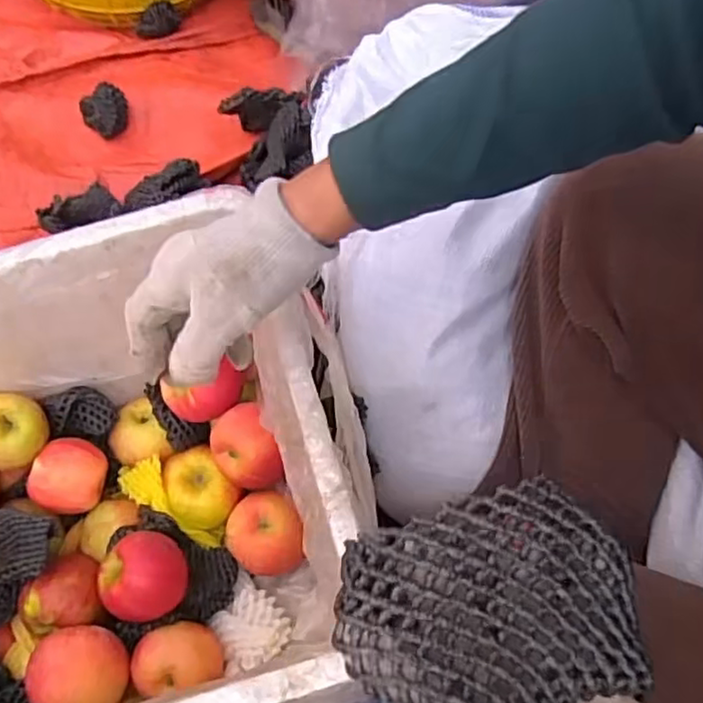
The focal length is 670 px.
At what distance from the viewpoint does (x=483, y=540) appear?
9.84 inches

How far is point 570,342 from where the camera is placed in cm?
45.8

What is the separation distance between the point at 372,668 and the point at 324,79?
559mm

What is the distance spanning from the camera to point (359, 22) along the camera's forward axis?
2.557 ft

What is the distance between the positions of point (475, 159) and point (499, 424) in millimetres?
240

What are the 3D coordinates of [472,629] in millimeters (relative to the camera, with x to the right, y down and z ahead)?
(44, 101, 236)

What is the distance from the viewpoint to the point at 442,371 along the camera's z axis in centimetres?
50.9

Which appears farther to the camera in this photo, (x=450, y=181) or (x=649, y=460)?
(x=649, y=460)

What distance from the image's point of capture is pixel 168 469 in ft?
1.968

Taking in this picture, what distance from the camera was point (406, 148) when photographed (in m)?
0.327

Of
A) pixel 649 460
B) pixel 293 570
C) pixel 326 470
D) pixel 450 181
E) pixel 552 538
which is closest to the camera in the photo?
pixel 552 538

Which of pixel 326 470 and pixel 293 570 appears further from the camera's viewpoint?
pixel 293 570

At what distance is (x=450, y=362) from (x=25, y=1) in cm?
101.2

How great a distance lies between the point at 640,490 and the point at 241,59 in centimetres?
83.2

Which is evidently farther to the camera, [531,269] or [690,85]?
[531,269]

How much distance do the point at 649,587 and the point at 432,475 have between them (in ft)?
0.572

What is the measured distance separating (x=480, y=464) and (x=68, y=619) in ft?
1.183

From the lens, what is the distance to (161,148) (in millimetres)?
941

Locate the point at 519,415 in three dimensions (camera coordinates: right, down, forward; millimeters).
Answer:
(125, 49, 503)

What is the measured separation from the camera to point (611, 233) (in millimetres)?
437

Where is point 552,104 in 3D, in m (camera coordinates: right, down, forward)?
(0.088, -0.107, 0.313)

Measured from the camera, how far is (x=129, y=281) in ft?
1.708

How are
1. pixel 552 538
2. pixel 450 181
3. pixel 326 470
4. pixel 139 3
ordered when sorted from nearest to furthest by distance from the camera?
pixel 552 538 → pixel 450 181 → pixel 326 470 → pixel 139 3
